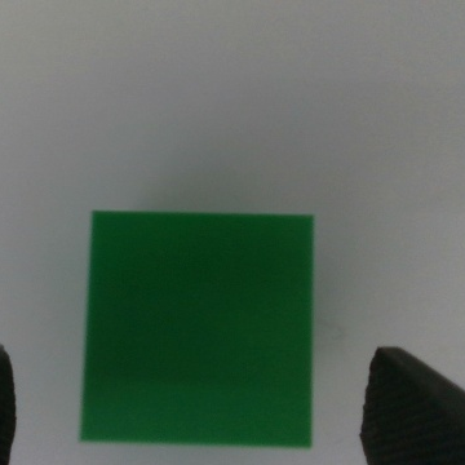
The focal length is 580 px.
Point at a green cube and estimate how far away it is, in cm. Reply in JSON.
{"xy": [199, 380], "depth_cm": 13.4}
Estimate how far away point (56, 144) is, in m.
0.177
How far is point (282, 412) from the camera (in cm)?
13.6
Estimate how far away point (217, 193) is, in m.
0.175
